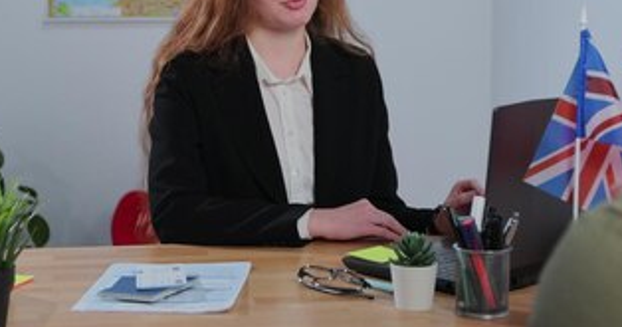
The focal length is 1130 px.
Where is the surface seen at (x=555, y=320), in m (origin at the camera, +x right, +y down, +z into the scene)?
(0.16, 0.10, 0.77)

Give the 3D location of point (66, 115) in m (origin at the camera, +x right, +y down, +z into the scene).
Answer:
(-1.01, -0.20, 4.61)

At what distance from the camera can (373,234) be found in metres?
2.12

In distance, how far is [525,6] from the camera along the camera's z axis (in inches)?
169

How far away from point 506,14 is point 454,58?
0.32 m

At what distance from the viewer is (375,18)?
4.71m

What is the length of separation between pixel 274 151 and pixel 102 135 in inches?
92.2

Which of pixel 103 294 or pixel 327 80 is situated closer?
pixel 103 294

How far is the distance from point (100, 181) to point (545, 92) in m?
1.84

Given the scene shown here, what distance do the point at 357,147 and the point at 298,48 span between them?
0.26m

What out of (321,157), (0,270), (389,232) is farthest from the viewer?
(321,157)

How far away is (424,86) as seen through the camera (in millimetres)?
4778

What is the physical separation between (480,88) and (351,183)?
239cm

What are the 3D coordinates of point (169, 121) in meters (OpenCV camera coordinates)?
(-0.30, -0.09, 2.35)

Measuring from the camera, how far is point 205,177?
2348mm

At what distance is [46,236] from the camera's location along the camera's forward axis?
4.35 metres

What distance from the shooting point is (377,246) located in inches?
79.6

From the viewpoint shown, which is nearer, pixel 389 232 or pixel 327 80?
pixel 389 232

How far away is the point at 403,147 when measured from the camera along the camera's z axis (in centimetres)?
480

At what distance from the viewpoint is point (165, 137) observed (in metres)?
2.34

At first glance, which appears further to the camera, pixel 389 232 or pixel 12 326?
pixel 389 232

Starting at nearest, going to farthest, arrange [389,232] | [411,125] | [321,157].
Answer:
1. [389,232]
2. [321,157]
3. [411,125]

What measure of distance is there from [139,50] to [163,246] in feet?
8.47
